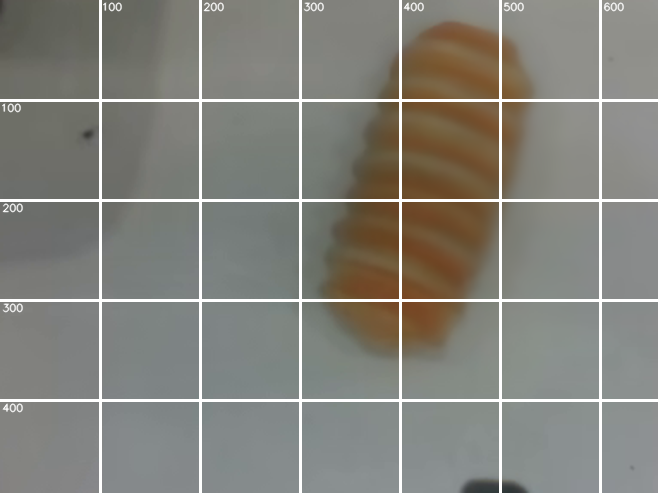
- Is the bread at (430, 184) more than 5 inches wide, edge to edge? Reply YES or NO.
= NO
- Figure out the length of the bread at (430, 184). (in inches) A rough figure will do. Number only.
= 6
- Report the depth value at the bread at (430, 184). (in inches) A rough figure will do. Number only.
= 16
